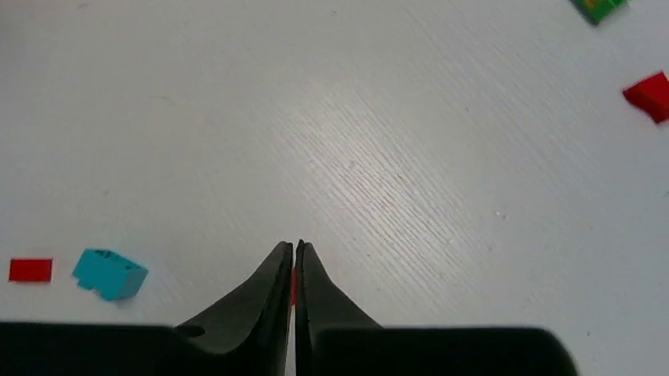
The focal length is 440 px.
To keep a napkin apart from the teal plastic brick at column 108, row 273, which side of the photo, left or right, should it be placed on?
Right.
Suppose the picture is shown in a mirror. Does the teal plastic brick at column 108, row 273 then appear on the left?
No.
